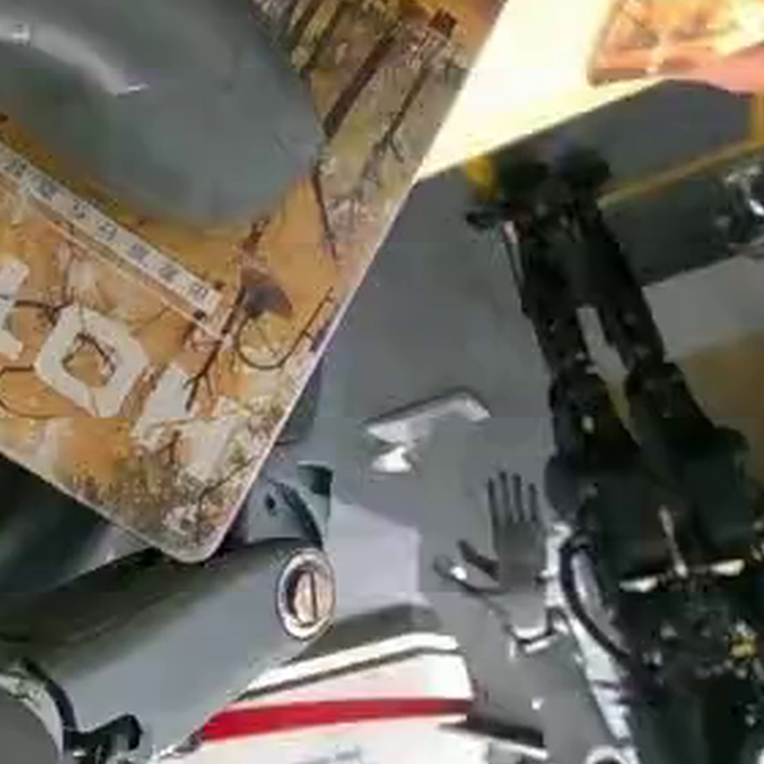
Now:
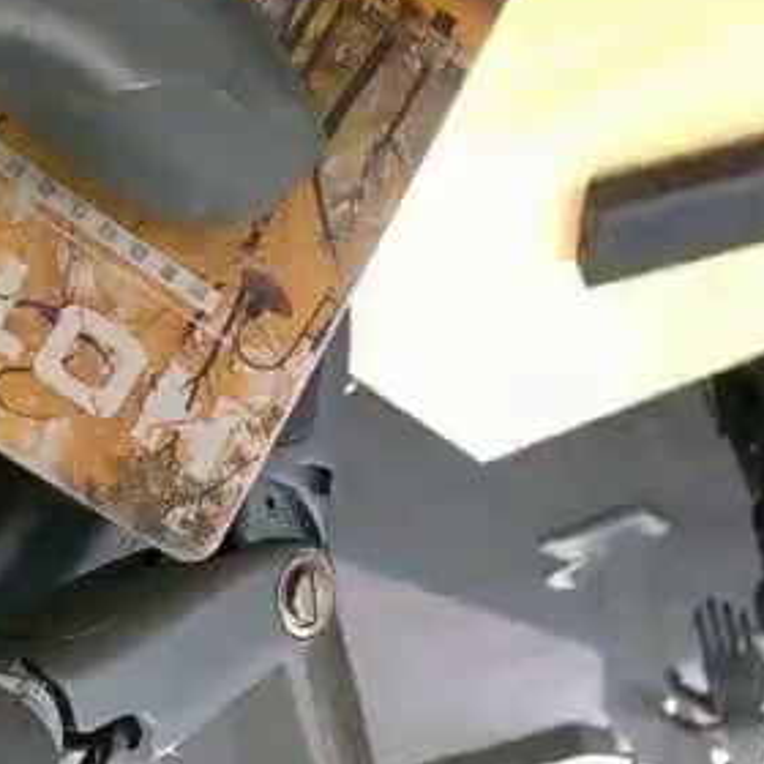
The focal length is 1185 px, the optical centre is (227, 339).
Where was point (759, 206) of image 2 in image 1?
out of view
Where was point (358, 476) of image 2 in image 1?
hidden
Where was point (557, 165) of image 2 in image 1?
out of view
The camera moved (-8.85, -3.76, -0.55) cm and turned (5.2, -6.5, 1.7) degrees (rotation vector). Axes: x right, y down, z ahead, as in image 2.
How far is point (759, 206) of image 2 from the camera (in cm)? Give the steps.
Match in image 1: out of view, so can't triangulate
Estimated depth ≈ 42.0 cm
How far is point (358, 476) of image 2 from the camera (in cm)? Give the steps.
Match in image 1: hidden, so can't triangulate
Estimated depth ≈ 290.5 cm
